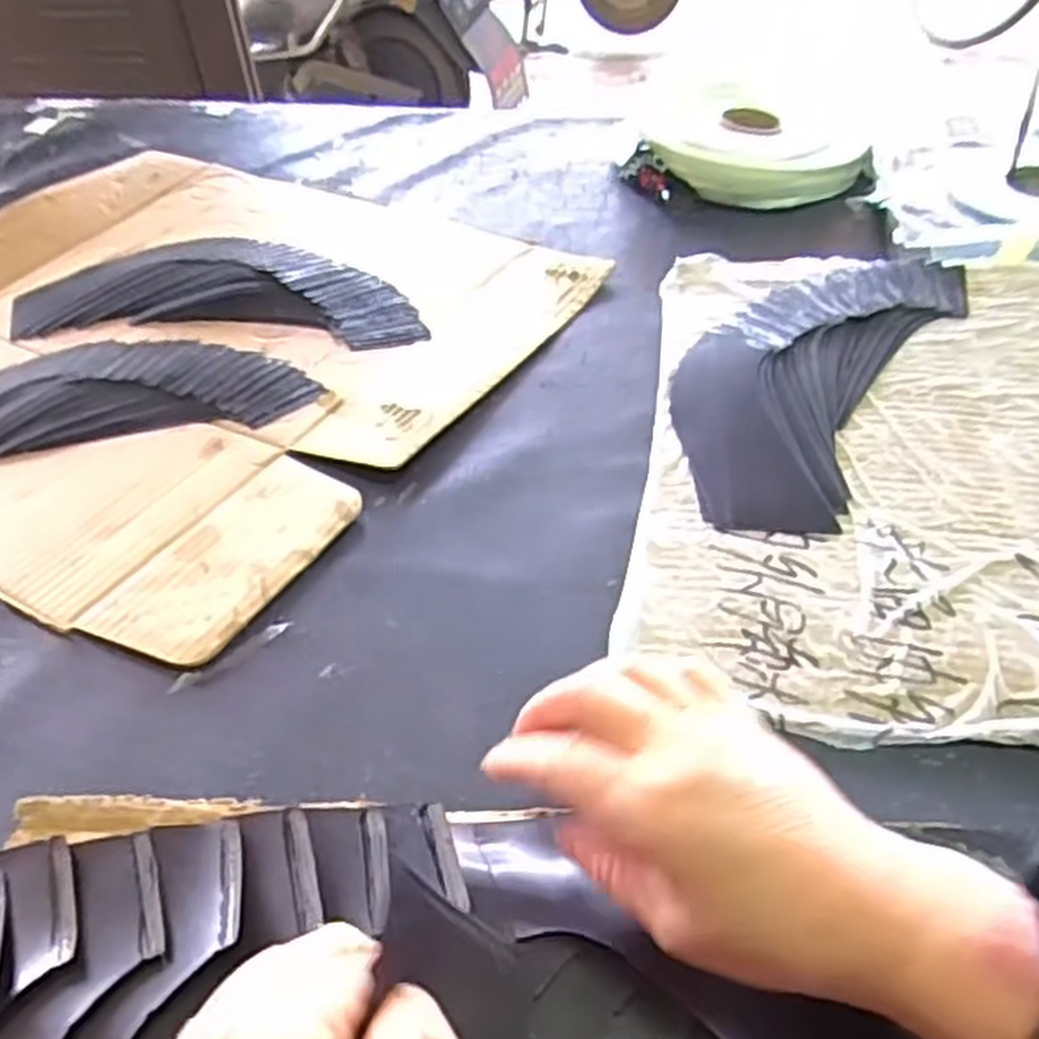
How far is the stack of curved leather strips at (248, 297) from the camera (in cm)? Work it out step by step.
Edge pixels: (14, 300), (418, 312)
Real size ≈ 28.2 cm
Size in pixels = √((418 - 14)² + (312 - 300)²) = 404 px
Focal length ≈ 920 px
Depth = focal length · real size / size in pixels = 920 · 28.2 / 404 = 64.2 cm
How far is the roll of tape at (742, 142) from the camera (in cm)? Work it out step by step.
Edge pixels: (641, 139), (872, 141)
Real size ≈ 18.0 cm
Size in pixels = √((872 - 641)² + (141 - 139)²) = 231 px
Depth = focal length · real size / size in pixels = 920 · 18.0 / 231 = 71.7 cm
